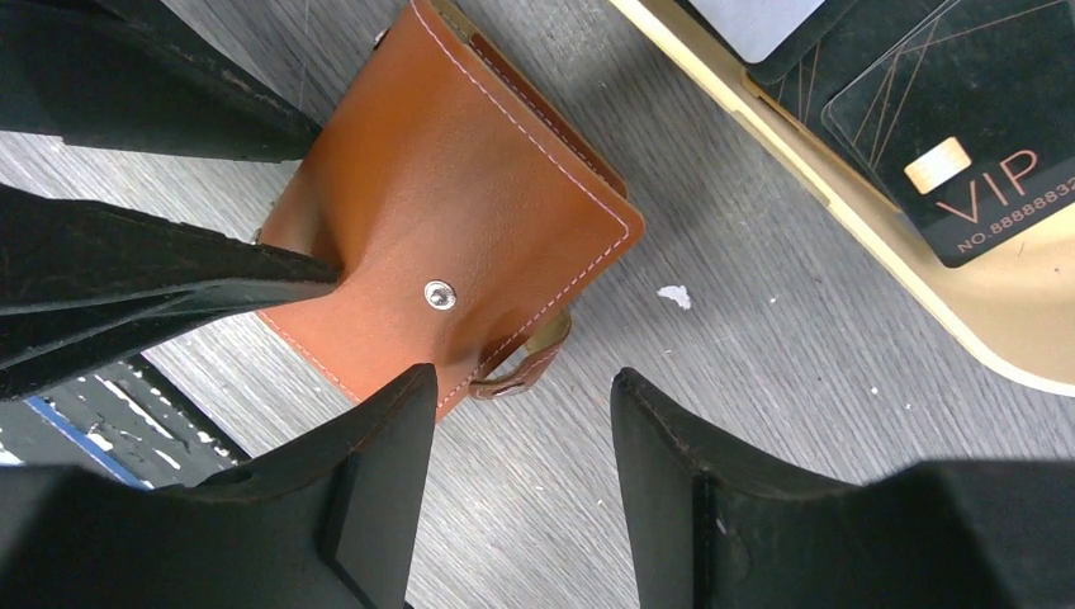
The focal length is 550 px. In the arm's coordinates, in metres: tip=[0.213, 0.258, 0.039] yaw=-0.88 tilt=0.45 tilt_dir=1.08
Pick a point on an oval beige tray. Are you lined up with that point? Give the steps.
Oval beige tray: at (1002, 301)
Going straight down, the gripper lands at: (520, 375)
Error right in the picture ≈ 0.118 m
Error up in the picture ≈ 0.025 m
Picture right, in the arm's axes = (cos(yaw), sin(yaw)) = (cos(-0.88), sin(-0.88)) = (0.637, -0.771)
Picture up, in the arm's axes = (-sin(yaw), cos(yaw)) = (0.771, 0.637)
Move = error right · picture right + error up · picture up = 0.118 · (0.637, -0.771) + 0.025 · (0.771, 0.637) = (0.094, -0.075) m
Goal = tip + move = (0.213, 0.258) + (0.094, -0.075) = (0.307, 0.183) m
Length of the move = √(0.094² + (-0.075)²) = 0.120 m
Lined up (within 0.02 m)? 0.120 ≥ 0.02, so no
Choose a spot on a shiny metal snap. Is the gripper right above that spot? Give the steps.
Shiny metal snap: at (437, 291)
Going straight down, the gripper lands at: (520, 375)
Error right in the picture ≈ -0.022 m
Error up in the picture ≈ 0.023 m
Picture right, in the arm's axes = (cos(yaw), sin(yaw)) = (cos(-0.88), sin(-0.88)) = (0.637, -0.771)
Picture up, in the arm's axes = (-sin(yaw), cos(yaw)) = (0.771, 0.637)
Move = error right · picture right + error up · picture up = -0.022 · (0.637, -0.771) + 0.023 · (0.771, 0.637) = (0.004, 0.032) m
Goal = tip + move = (0.213, 0.258) + (0.004, 0.032) = (0.217, 0.290) m
Length of the move = √(0.004² + 0.032²) = 0.032 m
Lined up (within 0.02 m)? 0.032 ≥ 0.02, so no
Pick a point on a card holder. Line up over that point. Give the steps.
Card holder: at (453, 196)
Going straight down, the gripper lands at: (520, 375)
Error right in the picture ≈ -0.016 m
Error up in the picture ≈ 0.048 m
Picture right, in the arm's axes = (cos(yaw), sin(yaw)) = (cos(-0.88), sin(-0.88)) = (0.637, -0.771)
Picture up, in the arm's axes = (-sin(yaw), cos(yaw)) = (0.771, 0.637)
Move = error right · picture right + error up · picture up = -0.016 · (0.637, -0.771) + 0.048 · (0.771, 0.637) = (0.027, 0.043) m
Goal = tip + move = (0.213, 0.258) + (0.027, 0.043) = (0.240, 0.301) m
Length of the move = √(0.027² + 0.043²) = 0.051 m
Lined up before the move (within 0.02 m)? 0.051 ≥ 0.02, so no
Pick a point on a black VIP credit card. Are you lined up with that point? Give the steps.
Black VIP credit card: at (953, 119)
Going straight down, the gripper lands at: (520, 375)
Error right in the picture ≈ 0.093 m
Error up in the picture ≈ 0.067 m
Picture right, in the arm's axes = (cos(yaw), sin(yaw)) = (cos(-0.88), sin(-0.88)) = (0.637, -0.771)
Picture up, in the arm's axes = (-sin(yaw), cos(yaw)) = (0.771, 0.637)
Move = error right · picture right + error up · picture up = 0.093 · (0.637, -0.771) + 0.067 · (0.771, 0.637) = (0.111, -0.029) m
Goal = tip + move = (0.213, 0.258) + (0.111, -0.029) = (0.324, 0.229) m
Length of the move = √(0.111² + (-0.029)²) = 0.115 m
Lined up (within 0.02 m)? 0.115 ≥ 0.02, so no
